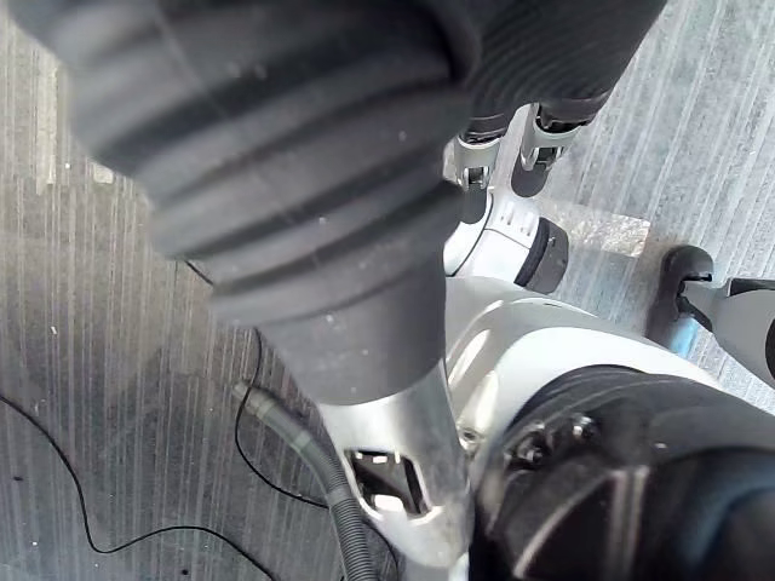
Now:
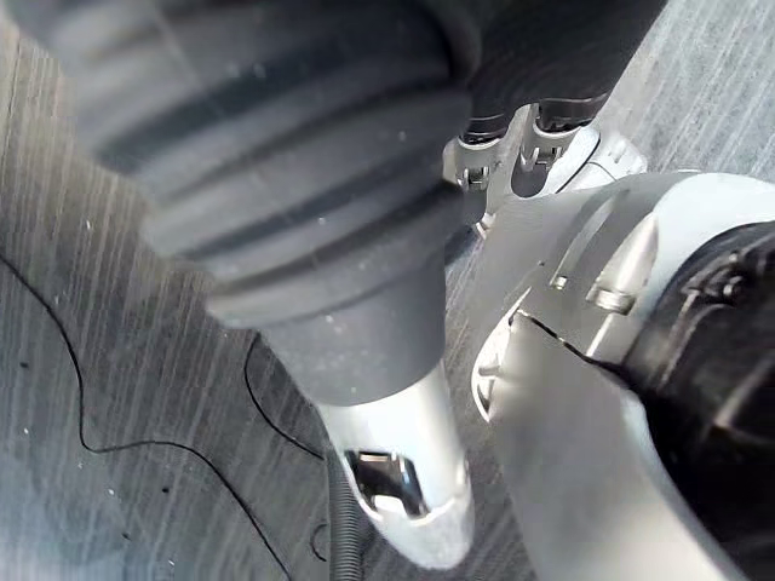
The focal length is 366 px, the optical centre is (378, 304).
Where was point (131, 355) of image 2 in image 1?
[122, 447]
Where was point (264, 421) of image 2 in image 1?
[267, 485]
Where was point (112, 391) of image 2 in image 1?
[110, 487]
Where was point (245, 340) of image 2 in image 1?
[231, 411]
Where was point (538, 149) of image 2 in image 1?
on the gripper
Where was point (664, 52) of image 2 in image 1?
hidden
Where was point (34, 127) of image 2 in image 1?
out of view
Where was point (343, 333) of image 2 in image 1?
moved
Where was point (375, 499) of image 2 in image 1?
on the gripper
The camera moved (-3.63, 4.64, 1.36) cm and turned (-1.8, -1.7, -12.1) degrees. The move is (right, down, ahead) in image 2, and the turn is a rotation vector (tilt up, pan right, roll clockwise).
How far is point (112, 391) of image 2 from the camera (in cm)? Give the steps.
Match in image 1: (110, 487)
Lens distortion: small
Without the rotation = (110, 487) rotated by (1.8, 1.7, 12.1) degrees = (100, 412)
Shift in y = 412 − 391 = 21 px
Pixels from centre = 412 − 304 = 108 px
Depth = (focal length × move down − pixels from centre × move ahead) / shift = (366 × 4.64 − 108 × 1.36) / 21 = (1698.24 − 146.88) / 21 = 1551.36 / 21 = 73.9 cm
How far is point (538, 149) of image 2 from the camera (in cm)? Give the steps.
Match in image 1: it moves with the camera, so can't triangulate
Estimated depth ≈ 15.8 cm
